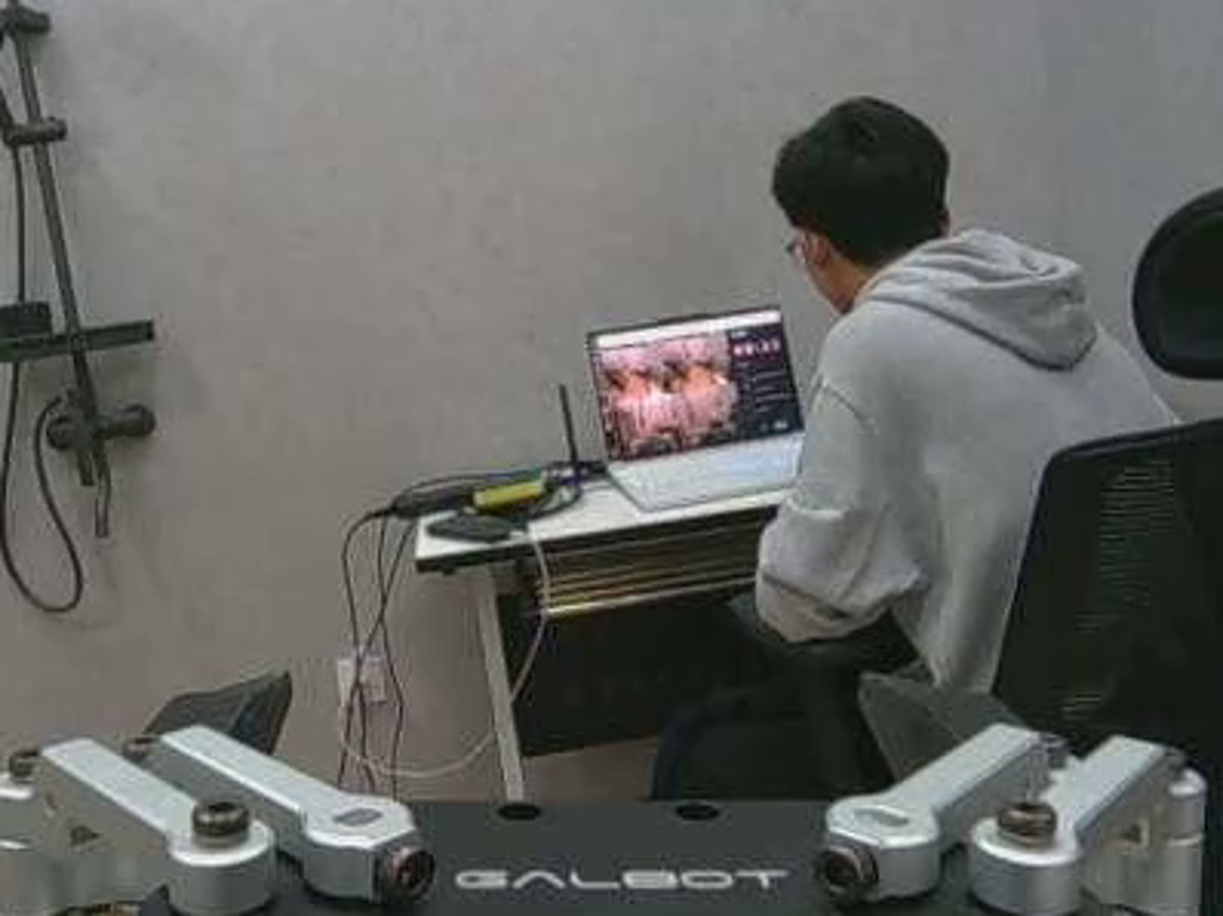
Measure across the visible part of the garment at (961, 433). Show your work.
Real size ≈ 47.0 cm
Edge pixels: (820, 637), (1076, 269)
Size in pixels = √((1076 − 820)² + (637 − 269)²) = 448 px
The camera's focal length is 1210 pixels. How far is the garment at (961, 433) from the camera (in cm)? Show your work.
Distance = focal length × real size / size in pixels = 1210 × 47.0 / 448 = 126.9 cm
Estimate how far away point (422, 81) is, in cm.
218.7
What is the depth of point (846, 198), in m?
1.365
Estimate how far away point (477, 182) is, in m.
2.218
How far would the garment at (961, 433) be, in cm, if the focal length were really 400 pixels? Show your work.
Distance = focal length × real size / size in pixels = 400 × 47.0 / 448 = 42.0 cm
